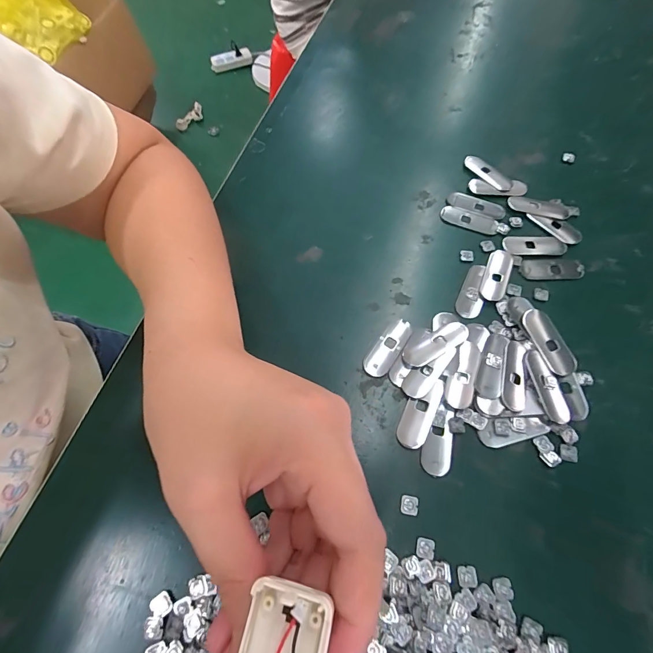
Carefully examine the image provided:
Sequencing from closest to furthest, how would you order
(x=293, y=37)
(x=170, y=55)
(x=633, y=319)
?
(x=633, y=319), (x=293, y=37), (x=170, y=55)

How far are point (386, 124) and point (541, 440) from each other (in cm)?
31.5

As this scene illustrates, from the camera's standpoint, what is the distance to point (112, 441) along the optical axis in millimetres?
314

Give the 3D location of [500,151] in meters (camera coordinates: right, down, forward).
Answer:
(0.163, -0.165, 0.342)

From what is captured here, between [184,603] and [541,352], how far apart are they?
27.4cm

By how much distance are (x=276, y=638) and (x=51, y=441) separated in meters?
0.224

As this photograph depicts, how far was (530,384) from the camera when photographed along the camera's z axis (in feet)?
0.821

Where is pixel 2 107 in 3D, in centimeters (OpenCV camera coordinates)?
(-16.4, -11.1, 18.4)

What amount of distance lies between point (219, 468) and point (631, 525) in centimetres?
25.2

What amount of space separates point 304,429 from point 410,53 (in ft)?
1.506

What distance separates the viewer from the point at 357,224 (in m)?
0.315

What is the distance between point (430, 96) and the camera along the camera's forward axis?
0.376 meters

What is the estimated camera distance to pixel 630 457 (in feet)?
0.769

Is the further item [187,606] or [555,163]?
[555,163]

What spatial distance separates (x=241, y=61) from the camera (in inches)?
56.05

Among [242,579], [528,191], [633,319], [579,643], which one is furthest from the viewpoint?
[528,191]

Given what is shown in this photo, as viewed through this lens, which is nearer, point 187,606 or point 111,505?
point 187,606

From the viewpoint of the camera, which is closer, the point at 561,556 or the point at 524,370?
the point at 561,556

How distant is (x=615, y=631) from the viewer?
198 mm

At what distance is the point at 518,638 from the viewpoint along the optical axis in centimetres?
19.3

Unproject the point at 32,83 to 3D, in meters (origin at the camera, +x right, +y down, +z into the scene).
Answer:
(-0.161, -0.133, 0.198)

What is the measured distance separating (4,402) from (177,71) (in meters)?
1.717

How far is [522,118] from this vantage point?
0.366 m
